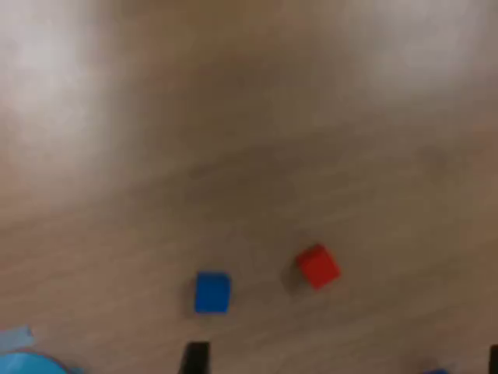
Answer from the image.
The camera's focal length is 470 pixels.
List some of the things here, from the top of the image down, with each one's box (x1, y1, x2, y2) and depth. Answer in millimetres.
red cube: [296, 244, 340, 290], 376 mm
blue cube: [195, 272, 231, 314], 366 mm

